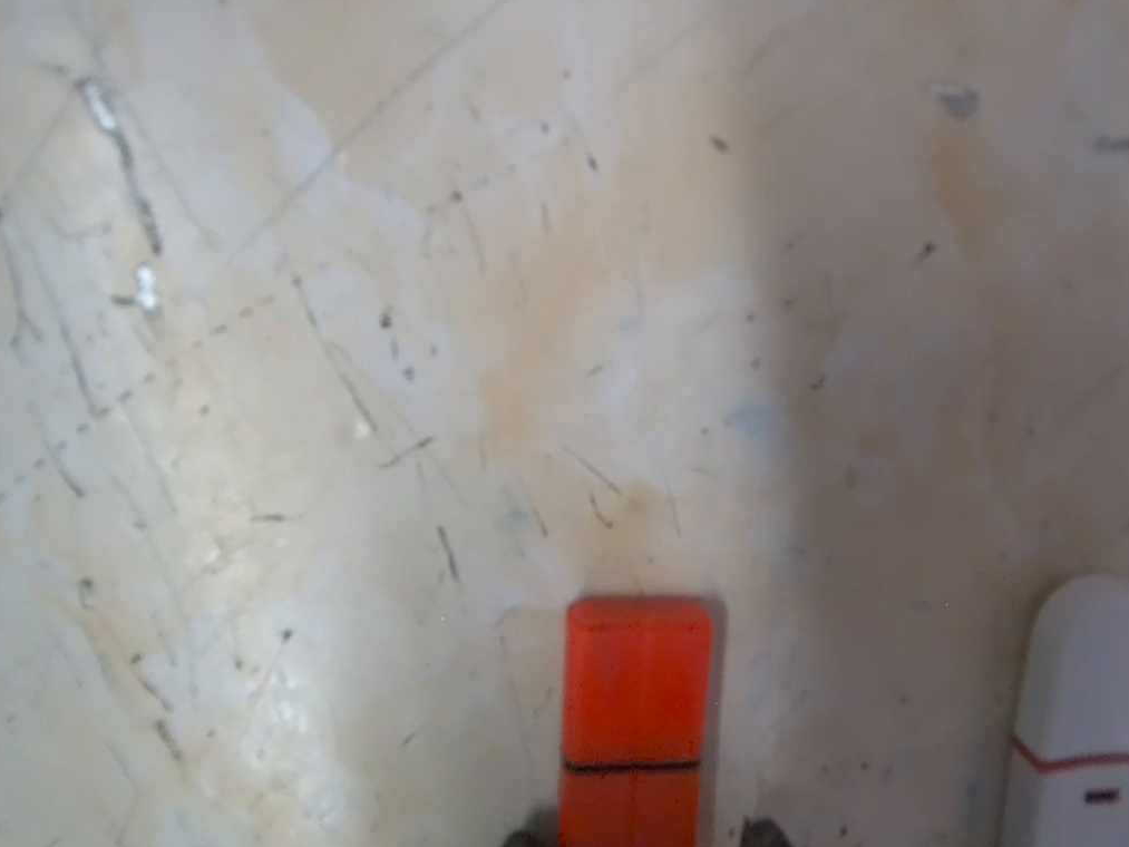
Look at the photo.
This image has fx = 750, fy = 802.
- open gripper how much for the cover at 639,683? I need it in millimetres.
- about 17 millimetres
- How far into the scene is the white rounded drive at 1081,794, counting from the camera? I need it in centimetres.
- about 9.9 centimetres
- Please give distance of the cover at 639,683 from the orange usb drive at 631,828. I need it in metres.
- about 0.018 metres
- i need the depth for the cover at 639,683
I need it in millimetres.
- about 88 millimetres
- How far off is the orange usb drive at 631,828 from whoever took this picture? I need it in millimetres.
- about 91 millimetres
